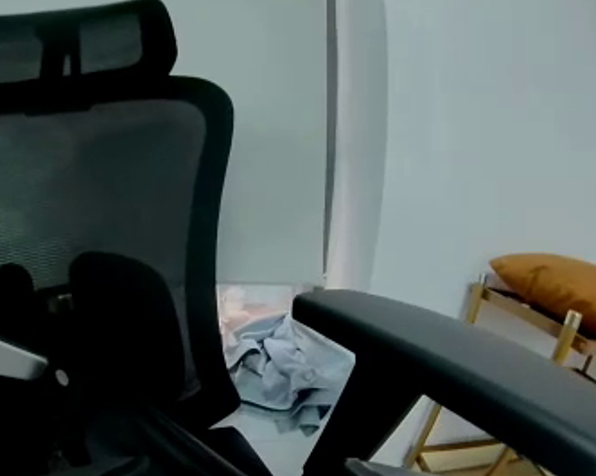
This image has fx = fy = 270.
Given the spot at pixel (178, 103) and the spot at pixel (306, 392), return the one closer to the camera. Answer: The spot at pixel (178, 103).
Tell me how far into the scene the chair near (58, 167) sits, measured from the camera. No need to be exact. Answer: Approx. 311mm.
